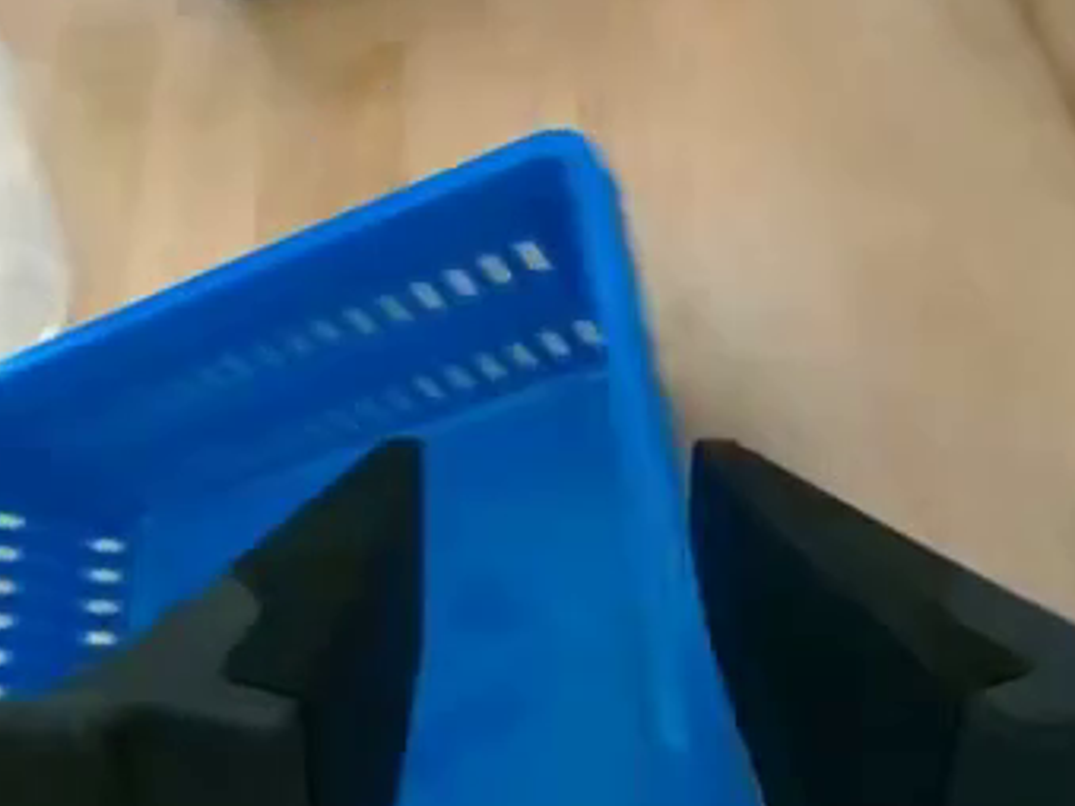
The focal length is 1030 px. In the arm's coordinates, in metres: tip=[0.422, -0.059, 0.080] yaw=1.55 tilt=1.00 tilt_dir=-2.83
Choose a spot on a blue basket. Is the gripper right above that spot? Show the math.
Blue basket: pixel (432, 322)
Going straight down, the gripper lands at: (756, 678)
Error right in the image ≈ -0.042 m
Error up in the image ≈ 0.062 m
Image right, in the arm's axes = (cos(yaw), sin(yaw)) = (cos(1.55), sin(1.55)) = (0.021, 1.000)
Image up, in the arm's axes = (-sin(yaw), cos(yaw)) = (-1.000, 0.021)
Move = error right × image right + error up × image up = -0.042 × (0.021, 1.000) + 0.062 × (-1.000, 0.021) = (-0.063, -0.041) m
New position = tip + move = (0.422, -0.059) + (-0.063, -0.041) = (0.359, -0.100) m
Length of the move = √((-0.063)² + (-0.041)²) = 0.075 m
Lined up (within 0.02 m)? 0.075 ≥ 0.02, so no
